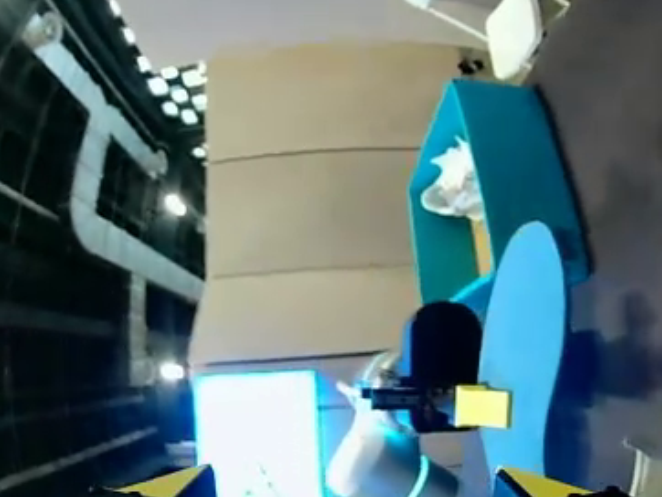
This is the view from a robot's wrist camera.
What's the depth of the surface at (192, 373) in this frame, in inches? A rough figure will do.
74 inches.

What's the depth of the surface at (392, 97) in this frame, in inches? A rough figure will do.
100 inches.

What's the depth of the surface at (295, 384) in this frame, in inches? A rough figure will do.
72 inches.

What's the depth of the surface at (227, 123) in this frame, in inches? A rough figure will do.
100 inches.

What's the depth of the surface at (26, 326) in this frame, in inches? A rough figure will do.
129 inches.

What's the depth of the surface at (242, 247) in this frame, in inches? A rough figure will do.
97 inches.

